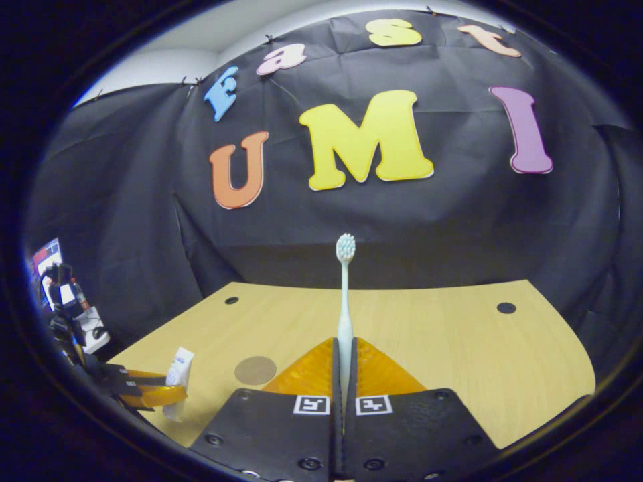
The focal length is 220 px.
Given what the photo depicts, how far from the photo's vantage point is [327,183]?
60.7 centimetres

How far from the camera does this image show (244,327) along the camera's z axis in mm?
506

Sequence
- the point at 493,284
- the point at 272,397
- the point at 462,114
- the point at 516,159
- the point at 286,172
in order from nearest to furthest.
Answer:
the point at 272,397 → the point at 516,159 → the point at 462,114 → the point at 493,284 → the point at 286,172

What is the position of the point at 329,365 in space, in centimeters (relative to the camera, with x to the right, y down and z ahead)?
(0.3, 7.6, 9.8)

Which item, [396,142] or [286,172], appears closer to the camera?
[396,142]

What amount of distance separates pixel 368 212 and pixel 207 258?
2.503ft

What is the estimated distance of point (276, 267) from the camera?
752 millimetres

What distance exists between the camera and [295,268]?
28.47 inches

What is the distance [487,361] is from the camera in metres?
0.223

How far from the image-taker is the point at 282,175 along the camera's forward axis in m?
0.665

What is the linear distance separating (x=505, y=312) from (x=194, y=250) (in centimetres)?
117.1

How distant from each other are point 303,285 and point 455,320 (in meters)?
0.508

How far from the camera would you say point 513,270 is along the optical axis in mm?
431

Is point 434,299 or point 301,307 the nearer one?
point 434,299

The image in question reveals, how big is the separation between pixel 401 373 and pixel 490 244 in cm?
54.9

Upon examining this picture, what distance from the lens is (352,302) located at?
1.877 ft

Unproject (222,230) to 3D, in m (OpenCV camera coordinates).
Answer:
(-0.411, -0.050, 0.817)

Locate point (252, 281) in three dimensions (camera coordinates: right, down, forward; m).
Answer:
(-0.287, 0.185, 0.833)

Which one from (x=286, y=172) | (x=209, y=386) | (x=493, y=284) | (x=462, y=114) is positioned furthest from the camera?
(x=286, y=172)

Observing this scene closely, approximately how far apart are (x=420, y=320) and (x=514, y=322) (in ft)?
0.754

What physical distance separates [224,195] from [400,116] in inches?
27.39

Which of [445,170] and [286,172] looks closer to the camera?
[445,170]

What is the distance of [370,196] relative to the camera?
0.558 metres
